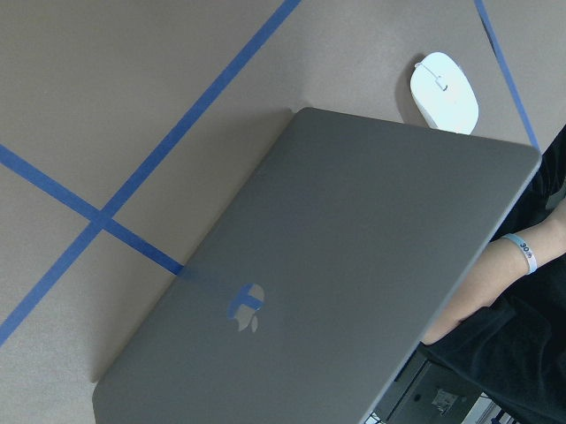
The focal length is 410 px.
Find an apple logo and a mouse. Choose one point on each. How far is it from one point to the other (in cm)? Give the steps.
Apple logo: pixel (246, 304), depth ≈ 27.1 cm
Mouse: pixel (440, 88), depth ≈ 40.8 cm
Gap in the image plane ≈ 25.9 cm
Depth gap = 40.8 - 27.1 = 13.7 cm
Total distance = sqrt(gap in the image plane^2 + depth gap^2) = sqrt(25.9^2 + 13.7^2) = 29.3 cm
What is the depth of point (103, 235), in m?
0.312
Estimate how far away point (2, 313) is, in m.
0.293
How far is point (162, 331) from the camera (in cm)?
32.1
